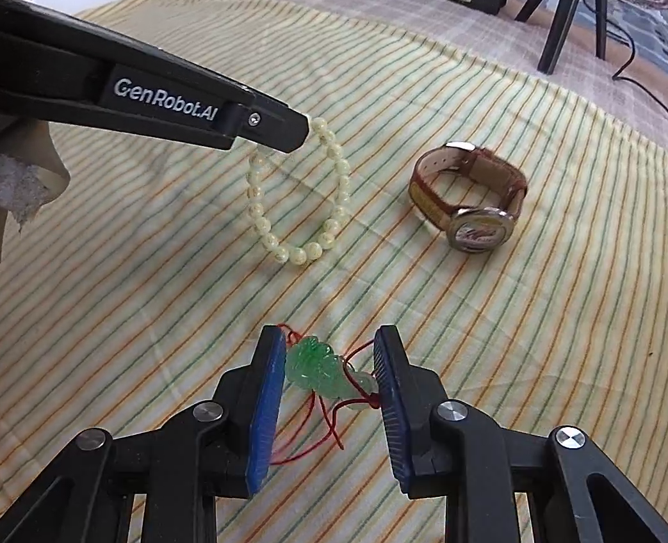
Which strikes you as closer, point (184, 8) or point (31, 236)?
point (31, 236)

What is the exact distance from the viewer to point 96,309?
16.0 cm

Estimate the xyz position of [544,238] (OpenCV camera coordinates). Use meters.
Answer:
(0.110, -0.015, 0.185)

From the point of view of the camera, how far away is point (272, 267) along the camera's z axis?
0.174m

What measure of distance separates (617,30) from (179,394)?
79.9 centimetres

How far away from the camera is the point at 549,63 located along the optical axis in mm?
297

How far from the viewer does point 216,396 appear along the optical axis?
89 millimetres

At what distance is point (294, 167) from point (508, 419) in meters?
0.162

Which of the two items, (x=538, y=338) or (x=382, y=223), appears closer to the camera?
(x=538, y=338)

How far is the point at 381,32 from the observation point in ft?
0.984

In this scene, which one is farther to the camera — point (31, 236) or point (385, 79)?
point (385, 79)

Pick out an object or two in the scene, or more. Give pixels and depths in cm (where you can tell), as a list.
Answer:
- green jade pendant (316, 364): 12.1 cm
- bracelet (300, 207)
- red cord (332, 419)

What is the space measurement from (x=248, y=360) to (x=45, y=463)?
4.12 inches

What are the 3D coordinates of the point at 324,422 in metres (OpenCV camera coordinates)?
(-0.003, 0.056, 0.140)

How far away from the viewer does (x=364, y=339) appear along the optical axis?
0.157m

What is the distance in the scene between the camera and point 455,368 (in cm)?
15.1

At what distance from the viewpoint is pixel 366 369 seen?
14.6 cm

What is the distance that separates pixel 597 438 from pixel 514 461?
105 millimetres
